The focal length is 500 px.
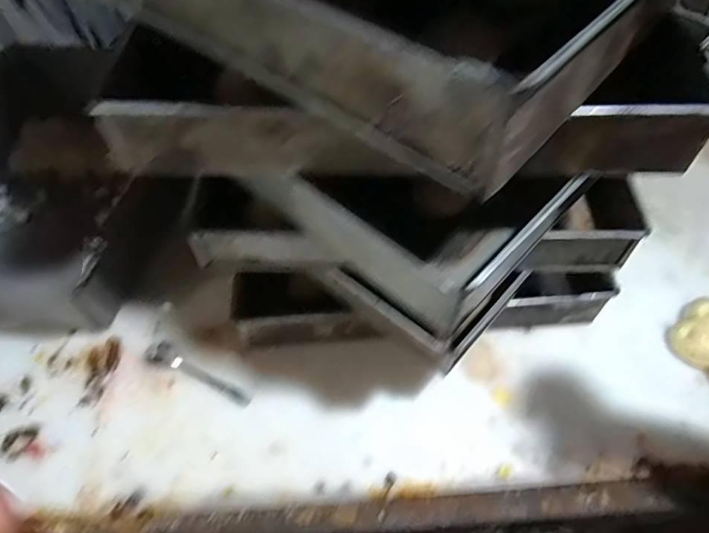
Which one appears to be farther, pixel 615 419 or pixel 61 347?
pixel 61 347

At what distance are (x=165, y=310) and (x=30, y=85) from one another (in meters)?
0.430

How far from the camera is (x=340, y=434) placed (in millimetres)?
502

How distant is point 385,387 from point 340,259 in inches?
6.48

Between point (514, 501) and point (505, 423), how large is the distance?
7.3 centimetres

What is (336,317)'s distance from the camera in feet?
1.713

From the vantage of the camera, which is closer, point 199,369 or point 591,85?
point 591,85

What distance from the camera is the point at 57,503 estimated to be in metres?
0.460

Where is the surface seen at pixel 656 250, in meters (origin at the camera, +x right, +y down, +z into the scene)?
(0.373, -0.020, 0.604)

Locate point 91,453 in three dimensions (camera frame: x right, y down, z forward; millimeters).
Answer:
(-257, 184, 490)

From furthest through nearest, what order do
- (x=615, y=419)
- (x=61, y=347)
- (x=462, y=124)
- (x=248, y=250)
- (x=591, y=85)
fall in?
(x=61, y=347) > (x=615, y=419) > (x=248, y=250) > (x=591, y=85) > (x=462, y=124)

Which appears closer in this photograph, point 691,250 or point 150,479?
point 150,479

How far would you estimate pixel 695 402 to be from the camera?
50.9 centimetres

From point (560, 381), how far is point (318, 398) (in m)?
0.263

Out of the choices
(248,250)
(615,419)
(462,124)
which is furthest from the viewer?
(615,419)

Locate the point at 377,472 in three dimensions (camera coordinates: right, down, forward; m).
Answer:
(0.023, 0.201, 0.479)

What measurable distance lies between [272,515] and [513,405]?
0.867ft

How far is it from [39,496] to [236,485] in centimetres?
17.8

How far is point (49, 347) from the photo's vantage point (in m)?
0.559

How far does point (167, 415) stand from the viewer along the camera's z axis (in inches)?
20.21

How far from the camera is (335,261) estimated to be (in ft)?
1.427

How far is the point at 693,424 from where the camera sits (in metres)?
0.496

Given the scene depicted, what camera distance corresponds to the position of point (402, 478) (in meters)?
0.475
